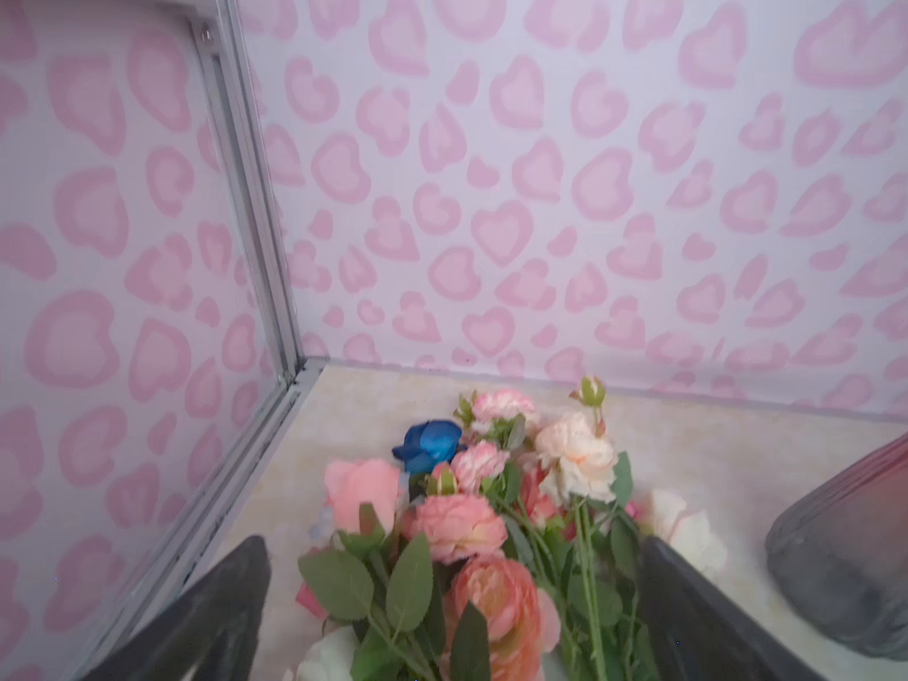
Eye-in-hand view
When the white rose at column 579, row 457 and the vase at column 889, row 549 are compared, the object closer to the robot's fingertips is the white rose.
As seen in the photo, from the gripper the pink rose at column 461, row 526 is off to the right.
